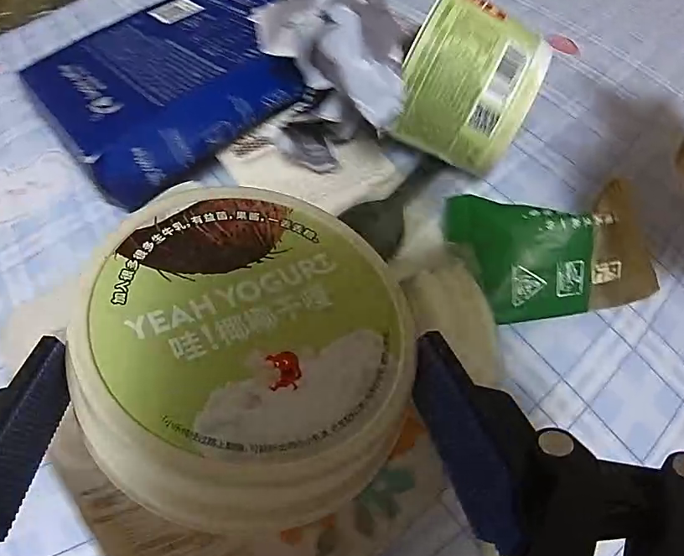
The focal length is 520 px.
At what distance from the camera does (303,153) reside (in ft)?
0.703

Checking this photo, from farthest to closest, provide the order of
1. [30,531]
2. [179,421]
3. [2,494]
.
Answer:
[30,531], [179,421], [2,494]

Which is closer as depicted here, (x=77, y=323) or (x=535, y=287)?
(x=77, y=323)

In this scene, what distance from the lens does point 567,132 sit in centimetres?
26.7

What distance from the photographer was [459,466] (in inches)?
3.69

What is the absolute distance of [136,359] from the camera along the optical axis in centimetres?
9.6

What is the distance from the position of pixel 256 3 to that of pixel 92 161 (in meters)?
0.144

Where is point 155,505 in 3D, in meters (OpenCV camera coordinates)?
(-0.036, 0.049, 0.095)

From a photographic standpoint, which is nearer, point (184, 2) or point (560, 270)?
point (560, 270)

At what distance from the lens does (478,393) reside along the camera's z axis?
0.097m

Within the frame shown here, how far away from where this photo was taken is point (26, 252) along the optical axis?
0.703ft

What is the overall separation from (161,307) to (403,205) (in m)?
0.137

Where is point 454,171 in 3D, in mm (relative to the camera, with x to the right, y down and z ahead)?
(56, -50, 246)

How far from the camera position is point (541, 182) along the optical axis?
24.5cm

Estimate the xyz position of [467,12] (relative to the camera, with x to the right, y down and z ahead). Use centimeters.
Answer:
(5.5, -10.4, 18.6)

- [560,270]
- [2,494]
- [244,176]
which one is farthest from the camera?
[244,176]

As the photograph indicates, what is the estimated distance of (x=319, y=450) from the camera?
0.095m

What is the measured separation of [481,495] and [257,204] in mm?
89

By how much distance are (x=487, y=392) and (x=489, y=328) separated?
84 mm

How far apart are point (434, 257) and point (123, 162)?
13.4 cm

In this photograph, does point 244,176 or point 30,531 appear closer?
point 30,531

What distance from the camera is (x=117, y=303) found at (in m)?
0.103

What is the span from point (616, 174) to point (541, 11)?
184 millimetres
